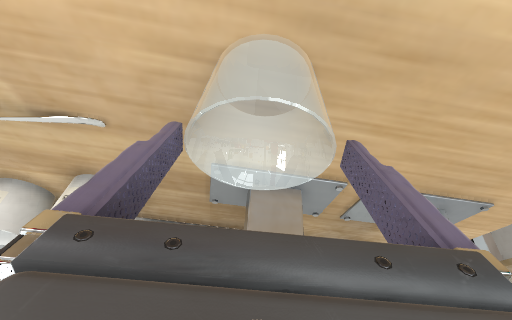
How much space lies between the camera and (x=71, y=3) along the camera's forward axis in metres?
0.196

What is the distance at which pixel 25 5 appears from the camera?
0.199m

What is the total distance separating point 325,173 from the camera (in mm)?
365

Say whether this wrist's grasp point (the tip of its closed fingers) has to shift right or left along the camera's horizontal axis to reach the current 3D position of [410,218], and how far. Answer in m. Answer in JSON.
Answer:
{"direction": "right", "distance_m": 0.064}

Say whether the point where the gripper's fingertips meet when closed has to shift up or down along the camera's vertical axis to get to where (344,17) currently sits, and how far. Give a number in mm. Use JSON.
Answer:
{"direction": "up", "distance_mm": 94}

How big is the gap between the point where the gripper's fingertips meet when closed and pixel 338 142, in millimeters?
137

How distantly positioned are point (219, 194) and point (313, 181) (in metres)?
0.155

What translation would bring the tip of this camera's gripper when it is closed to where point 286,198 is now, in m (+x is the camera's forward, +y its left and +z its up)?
(0.173, -0.039, -0.069)

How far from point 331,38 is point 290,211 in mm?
237

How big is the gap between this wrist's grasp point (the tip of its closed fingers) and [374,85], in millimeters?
122

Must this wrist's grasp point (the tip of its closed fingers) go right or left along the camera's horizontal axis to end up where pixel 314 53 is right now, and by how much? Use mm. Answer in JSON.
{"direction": "right", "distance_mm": 43}

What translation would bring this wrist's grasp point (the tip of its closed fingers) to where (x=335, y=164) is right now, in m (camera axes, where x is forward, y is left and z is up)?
(0.138, -0.100, -0.018)

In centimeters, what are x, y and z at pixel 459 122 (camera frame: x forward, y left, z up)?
(27.1, -21.3, 3.9)

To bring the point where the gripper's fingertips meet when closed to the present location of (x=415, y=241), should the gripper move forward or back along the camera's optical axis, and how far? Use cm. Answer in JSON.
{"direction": "back", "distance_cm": 9.5}

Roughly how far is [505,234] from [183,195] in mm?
875

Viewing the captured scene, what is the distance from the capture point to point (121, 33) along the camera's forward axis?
0.699 feet

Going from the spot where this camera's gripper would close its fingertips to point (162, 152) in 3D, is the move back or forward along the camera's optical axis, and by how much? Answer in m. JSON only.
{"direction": "back", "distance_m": 0.047}

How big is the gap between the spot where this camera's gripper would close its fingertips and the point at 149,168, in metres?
0.094

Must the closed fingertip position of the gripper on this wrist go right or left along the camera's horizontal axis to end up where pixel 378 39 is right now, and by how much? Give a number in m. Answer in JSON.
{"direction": "right", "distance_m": 0.090}

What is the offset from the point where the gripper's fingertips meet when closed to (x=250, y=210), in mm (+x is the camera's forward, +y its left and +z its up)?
(153, 14, -82)
